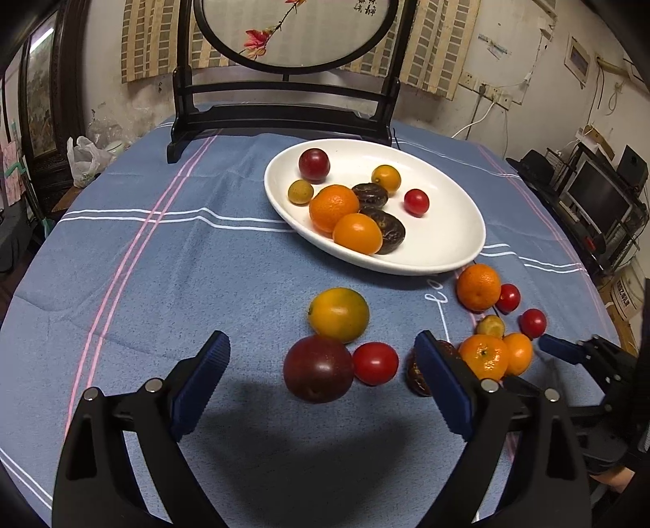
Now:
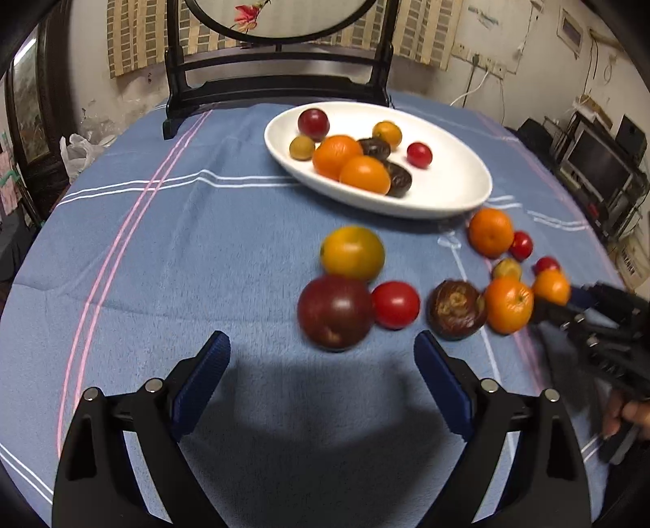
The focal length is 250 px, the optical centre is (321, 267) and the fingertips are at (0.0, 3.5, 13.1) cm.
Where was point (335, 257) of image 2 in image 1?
[321, 320]
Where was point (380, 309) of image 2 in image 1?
[359, 369]
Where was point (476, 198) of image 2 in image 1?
[467, 255]
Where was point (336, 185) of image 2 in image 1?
[329, 243]
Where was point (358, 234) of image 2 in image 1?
[345, 297]
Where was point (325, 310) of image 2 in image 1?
[308, 373]
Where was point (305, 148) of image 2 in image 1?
[303, 194]
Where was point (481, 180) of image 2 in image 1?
[475, 231]
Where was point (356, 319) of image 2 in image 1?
[335, 380]
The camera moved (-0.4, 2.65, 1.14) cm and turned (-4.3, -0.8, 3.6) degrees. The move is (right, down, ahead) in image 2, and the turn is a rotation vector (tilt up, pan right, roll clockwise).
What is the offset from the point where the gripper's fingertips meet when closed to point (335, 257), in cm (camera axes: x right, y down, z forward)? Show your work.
In image 1: (321, 320)
Lens distortion: small
With the camera's turn undone = (321, 320) rotated by (4.3, 0.8, -3.6) degrees = (327, 300)
Disparity in y = 300 - 257 = 43 px
Pixels from centre = 300 - 267 = 33 px
Depth = (focal length * move down - pixels from centre * move ahead) / disparity = (250 * 2.65 - 33 * 1.14) / 43 = (662.5 - 37.62) / 43 = 624.88 / 43 = 14.5 cm
Right of the camera = (x - centre x) * depth / focal length = (335 - 321) * 14.5 / 250 = 0.8 cm
Down from the camera = (y - centre y) * depth / focal length = (257 - 267) * 14.5 / 250 = -0.6 cm
Offset = (right, down, depth) - fingertips = (0.8, -0.6, 14.5) - (0.0, 3.5, 13.1) = (0.8, -4.1, 1.4) cm
Between the fingers? no
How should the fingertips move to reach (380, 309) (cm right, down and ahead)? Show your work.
In image 1: (359, 369)
Lens distortion: too large to triangulate
Depth by eye: about 13.7 cm
Right of the camera = (x - centre x) * depth / focal length = (380 - 321) * 13.7 / 250 = 3.2 cm
Down from the camera = (y - centre y) * depth / focal length = (309 - 267) * 13.7 / 250 = 2.3 cm
Offset = (right, down, depth) - fingertips = (3.2, 2.3, 13.7) - (0.0, 3.5, 13.1) = (3.2, -1.2, 0.6) cm
Between the fingers? maybe
